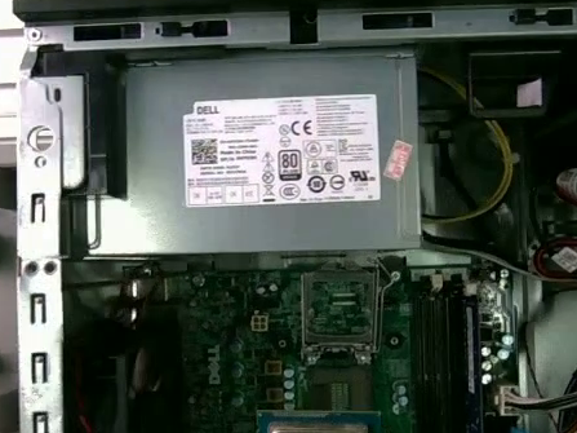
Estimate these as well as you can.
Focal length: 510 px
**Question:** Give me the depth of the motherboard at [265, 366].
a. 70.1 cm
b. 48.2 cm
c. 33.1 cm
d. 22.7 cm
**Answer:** c

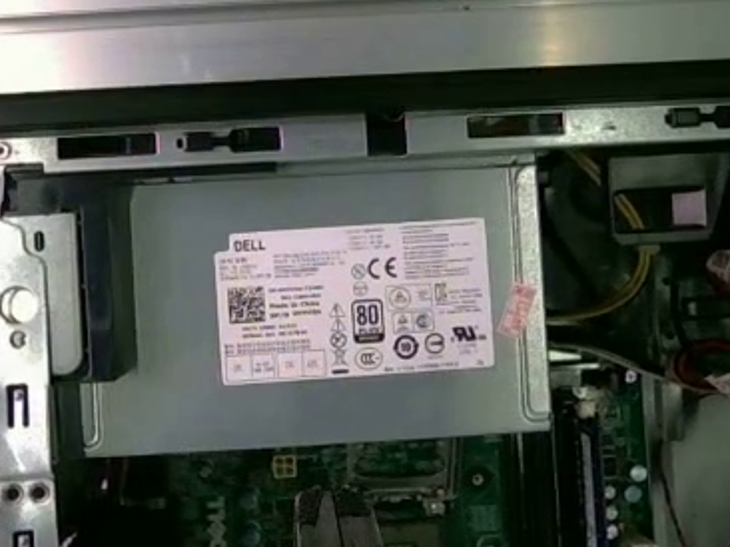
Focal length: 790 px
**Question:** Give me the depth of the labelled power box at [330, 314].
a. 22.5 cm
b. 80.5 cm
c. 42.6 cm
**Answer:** a

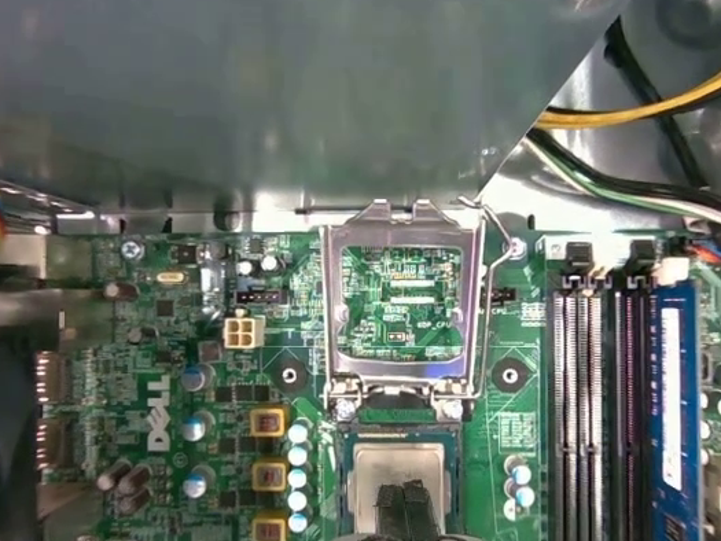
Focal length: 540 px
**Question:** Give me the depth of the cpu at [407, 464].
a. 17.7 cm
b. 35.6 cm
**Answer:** a

